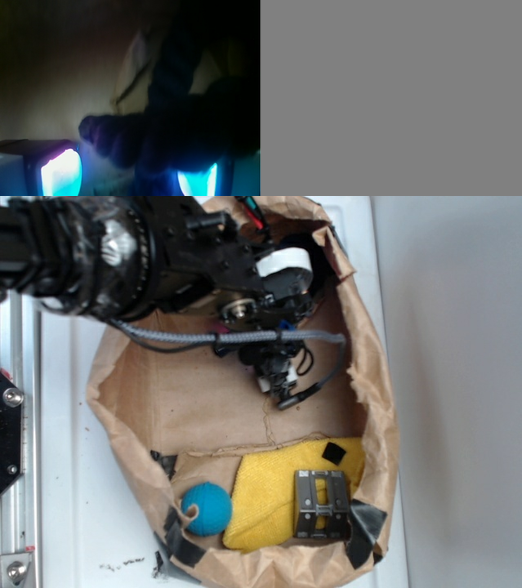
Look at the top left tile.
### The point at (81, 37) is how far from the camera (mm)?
Around 91 millimetres.

